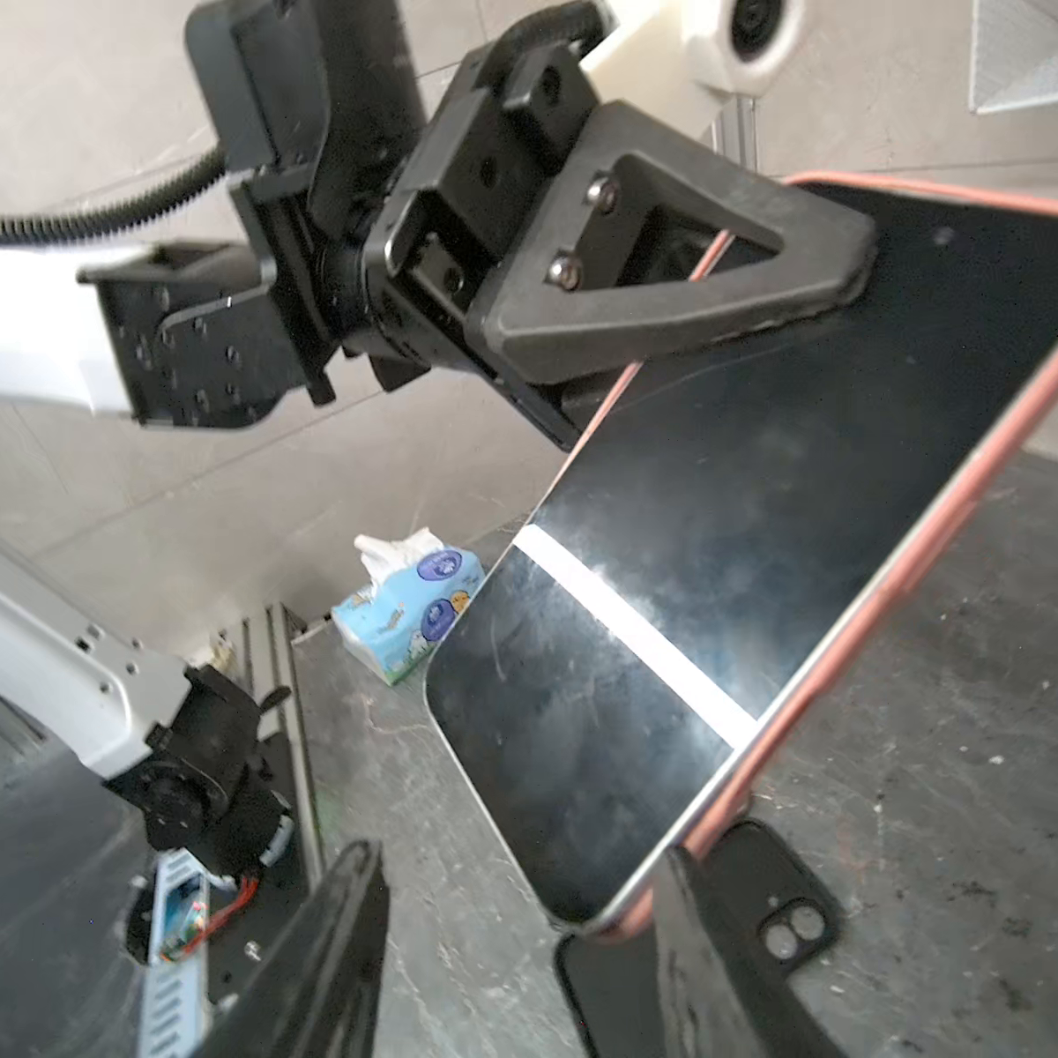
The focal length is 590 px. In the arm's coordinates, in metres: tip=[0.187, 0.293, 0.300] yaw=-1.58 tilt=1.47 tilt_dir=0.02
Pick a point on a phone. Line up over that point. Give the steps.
Phone: at (779, 468)
Where the gripper would land: (556, 935)
Offset right in the picture ≈ 0.058 m
Offset up in the picture ≈ 0.050 m
Picture right, in the arm's axes = (cos(yaw), sin(yaw)) = (cos(-1.58), sin(-1.58)) = (-0.009, -1.000)
Picture up, in the arm's axes = (-sin(yaw), cos(yaw)) = (1.000, -0.009)
Move = offset right × picture right + offset up × picture up = 0.058 × (-0.009, -1.000) + 0.050 × (1.000, -0.009) = (0.049, -0.058) m
Target = tip + move = (0.187, 0.293) + (0.049, -0.058) = (0.236, 0.235) m
Length of the move = √(0.049² + (-0.058)²) = 0.076 m
Lined up already (within 0.02 m)? 0.076 ≥ 0.02, so no
